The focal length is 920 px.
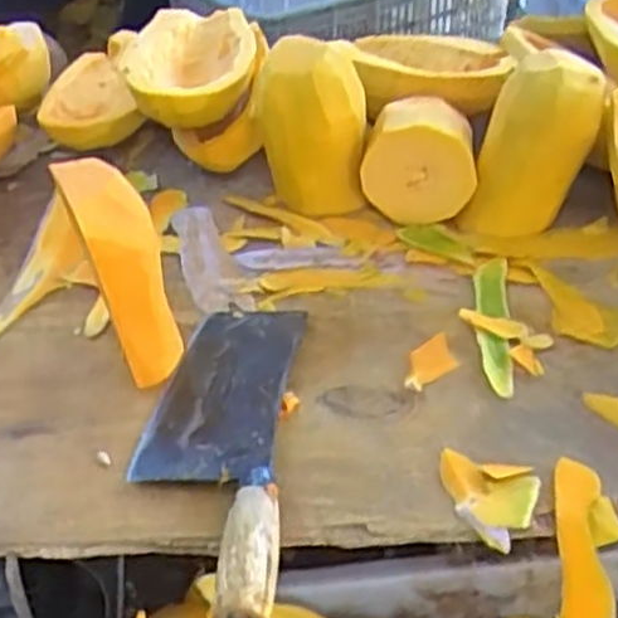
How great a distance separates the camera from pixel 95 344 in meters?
0.63

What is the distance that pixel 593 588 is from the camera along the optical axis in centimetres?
49.0

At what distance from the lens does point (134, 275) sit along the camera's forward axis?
1.796 ft

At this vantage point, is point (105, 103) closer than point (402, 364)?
No

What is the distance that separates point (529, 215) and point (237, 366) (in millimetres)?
262

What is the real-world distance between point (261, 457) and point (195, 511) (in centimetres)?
4.7

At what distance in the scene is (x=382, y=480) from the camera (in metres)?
0.52

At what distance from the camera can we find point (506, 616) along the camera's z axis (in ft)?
1.97

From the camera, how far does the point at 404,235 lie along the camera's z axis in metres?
0.69

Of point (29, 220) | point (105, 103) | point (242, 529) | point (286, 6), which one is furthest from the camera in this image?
point (286, 6)

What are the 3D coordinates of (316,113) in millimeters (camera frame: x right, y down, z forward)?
(6, -146, 690)

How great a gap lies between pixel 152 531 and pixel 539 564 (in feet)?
0.79

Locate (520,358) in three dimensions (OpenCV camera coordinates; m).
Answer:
(0.133, 0.031, 0.593)

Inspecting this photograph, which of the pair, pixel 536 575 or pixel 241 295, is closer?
pixel 536 575

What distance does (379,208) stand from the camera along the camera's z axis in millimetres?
729

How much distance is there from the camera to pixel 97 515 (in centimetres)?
51.2

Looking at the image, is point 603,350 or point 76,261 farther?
point 76,261

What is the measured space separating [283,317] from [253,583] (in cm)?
22.6

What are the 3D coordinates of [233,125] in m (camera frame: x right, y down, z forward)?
(-0.062, -0.151, 0.752)

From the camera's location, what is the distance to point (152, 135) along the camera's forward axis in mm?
854

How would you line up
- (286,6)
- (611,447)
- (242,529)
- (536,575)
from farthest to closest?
(286,6)
(536,575)
(611,447)
(242,529)

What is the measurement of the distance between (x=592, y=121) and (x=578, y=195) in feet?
0.21

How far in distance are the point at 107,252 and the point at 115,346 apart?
123 millimetres
